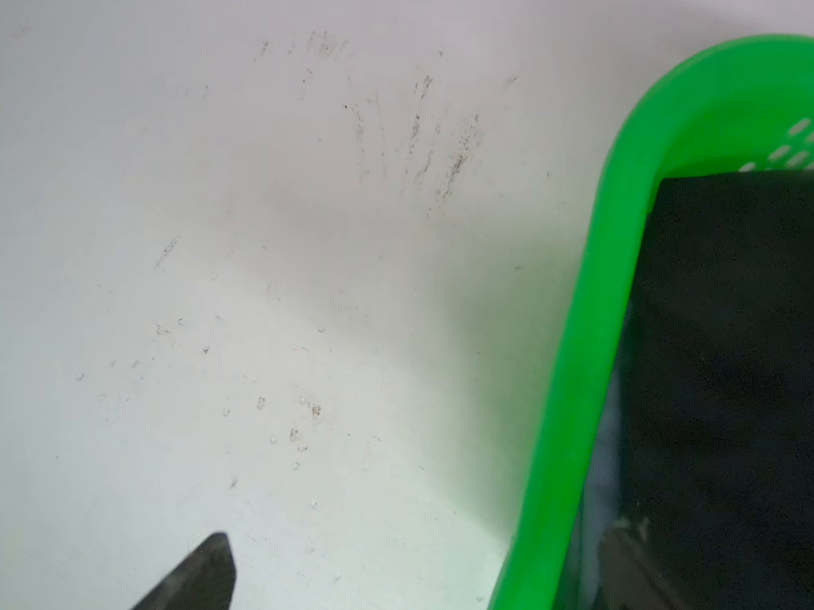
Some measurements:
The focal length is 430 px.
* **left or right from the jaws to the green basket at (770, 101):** Right.
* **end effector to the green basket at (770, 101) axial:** 10.0 cm.
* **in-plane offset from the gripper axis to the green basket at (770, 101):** Right: 12.1 cm / up: 8.1 cm.
